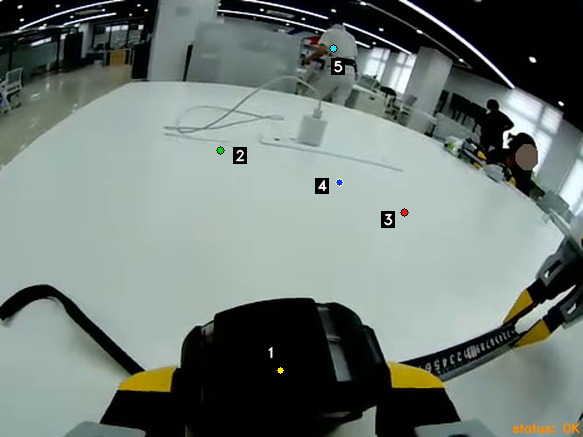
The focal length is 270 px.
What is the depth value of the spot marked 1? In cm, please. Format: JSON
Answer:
{"estimate_cm": 7}
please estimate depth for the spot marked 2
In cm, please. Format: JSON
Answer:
{"estimate_cm": 37}
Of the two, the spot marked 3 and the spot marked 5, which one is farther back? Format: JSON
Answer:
{"estimate": "spot marked 5"}
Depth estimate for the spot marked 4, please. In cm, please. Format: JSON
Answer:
{"estimate_cm": 38}
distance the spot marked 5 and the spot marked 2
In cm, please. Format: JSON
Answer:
{"estimate_cm": 255}
